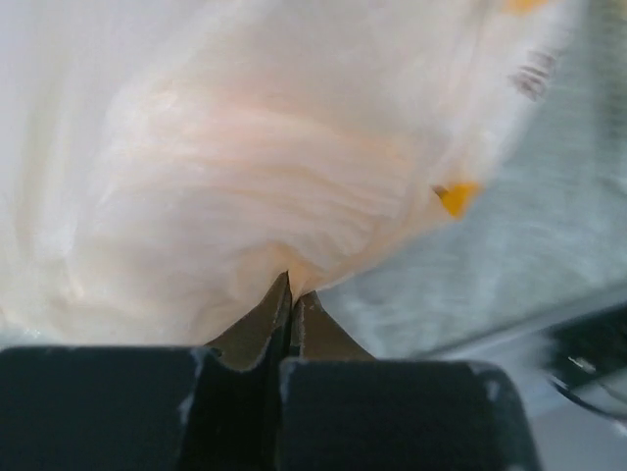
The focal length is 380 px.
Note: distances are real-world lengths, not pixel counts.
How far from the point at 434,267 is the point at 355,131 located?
0.127 meters

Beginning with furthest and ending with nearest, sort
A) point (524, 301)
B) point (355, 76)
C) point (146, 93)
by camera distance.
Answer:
point (524, 301)
point (355, 76)
point (146, 93)

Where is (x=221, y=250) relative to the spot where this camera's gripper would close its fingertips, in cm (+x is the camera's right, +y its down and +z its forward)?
(-5.5, -0.9, 11.1)

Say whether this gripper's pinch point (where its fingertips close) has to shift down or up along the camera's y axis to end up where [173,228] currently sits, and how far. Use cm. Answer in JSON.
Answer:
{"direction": "up", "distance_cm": 2.4}

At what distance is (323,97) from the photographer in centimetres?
26.1

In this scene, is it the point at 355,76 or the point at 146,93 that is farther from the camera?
the point at 355,76

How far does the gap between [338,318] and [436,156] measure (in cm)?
14.5

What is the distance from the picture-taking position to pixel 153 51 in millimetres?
233

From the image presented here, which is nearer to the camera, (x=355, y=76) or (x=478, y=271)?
(x=355, y=76)

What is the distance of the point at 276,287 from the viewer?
13.0cm

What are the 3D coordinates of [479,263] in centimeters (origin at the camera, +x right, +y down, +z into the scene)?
(14.2, 2.1, 32.3)

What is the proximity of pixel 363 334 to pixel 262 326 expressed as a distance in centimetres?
22.3

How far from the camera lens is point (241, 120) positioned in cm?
25.0

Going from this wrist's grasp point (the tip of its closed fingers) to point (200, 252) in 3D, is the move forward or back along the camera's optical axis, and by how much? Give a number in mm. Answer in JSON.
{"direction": "forward", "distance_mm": 107}

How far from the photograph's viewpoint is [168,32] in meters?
0.233

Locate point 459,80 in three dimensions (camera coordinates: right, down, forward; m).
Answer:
(0.111, -0.117, 0.285)

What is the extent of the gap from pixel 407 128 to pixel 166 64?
16.9 centimetres

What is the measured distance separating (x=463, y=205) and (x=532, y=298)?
0.116 m

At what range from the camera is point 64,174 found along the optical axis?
0.768 ft

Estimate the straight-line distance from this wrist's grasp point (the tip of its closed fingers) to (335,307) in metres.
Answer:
0.150

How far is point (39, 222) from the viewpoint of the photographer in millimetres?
235

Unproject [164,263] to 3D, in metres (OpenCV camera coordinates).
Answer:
(-0.097, 0.017, 0.252)

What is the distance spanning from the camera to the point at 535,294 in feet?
1.129

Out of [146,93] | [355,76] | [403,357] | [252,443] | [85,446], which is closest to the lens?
[85,446]

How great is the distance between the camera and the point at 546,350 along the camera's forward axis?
35.6 cm

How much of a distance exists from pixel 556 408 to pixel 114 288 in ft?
1.342
